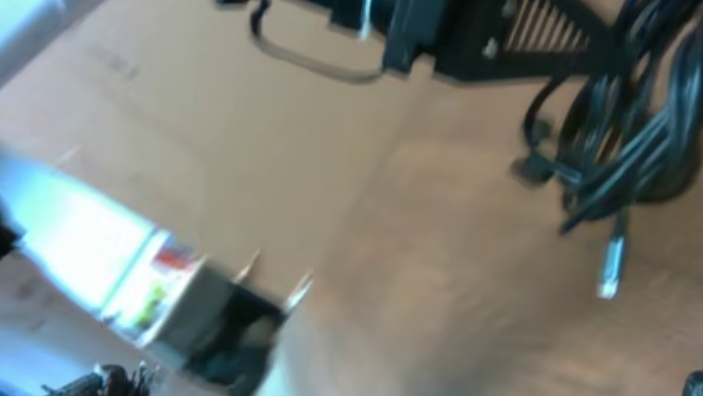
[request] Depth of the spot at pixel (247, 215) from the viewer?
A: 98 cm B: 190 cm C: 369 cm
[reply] A
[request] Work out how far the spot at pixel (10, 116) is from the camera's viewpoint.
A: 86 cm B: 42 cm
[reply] A
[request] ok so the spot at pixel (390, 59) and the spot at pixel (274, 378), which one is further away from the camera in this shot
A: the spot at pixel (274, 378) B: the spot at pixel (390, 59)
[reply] A
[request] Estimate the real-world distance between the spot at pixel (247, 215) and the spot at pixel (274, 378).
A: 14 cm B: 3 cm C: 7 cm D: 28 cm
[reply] D
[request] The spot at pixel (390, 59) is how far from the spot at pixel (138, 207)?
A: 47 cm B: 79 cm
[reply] B
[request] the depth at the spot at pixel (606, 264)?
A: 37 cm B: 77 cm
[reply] A
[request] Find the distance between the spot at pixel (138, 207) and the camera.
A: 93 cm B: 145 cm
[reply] A
